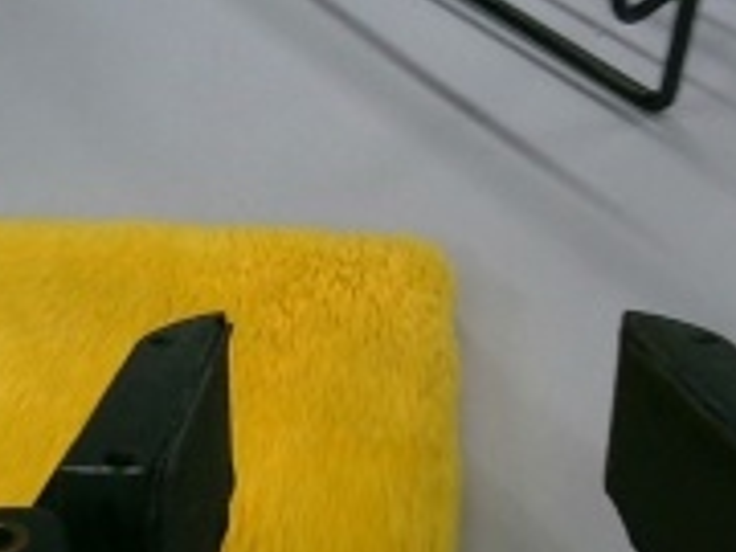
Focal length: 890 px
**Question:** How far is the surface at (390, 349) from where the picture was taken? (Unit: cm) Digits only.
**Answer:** 16.2

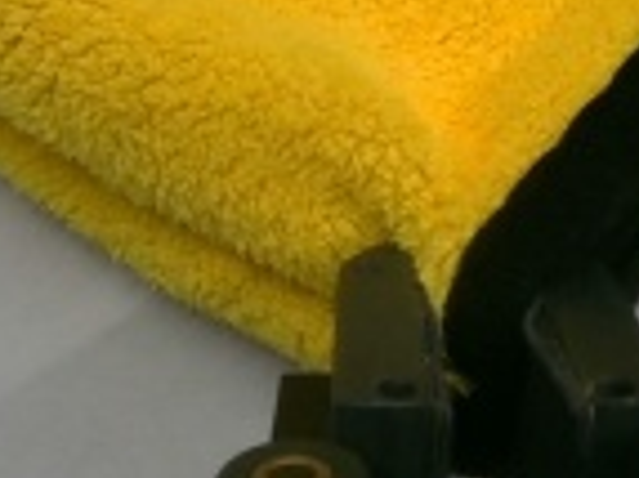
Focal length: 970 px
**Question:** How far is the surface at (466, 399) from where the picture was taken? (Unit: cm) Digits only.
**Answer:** 9.2

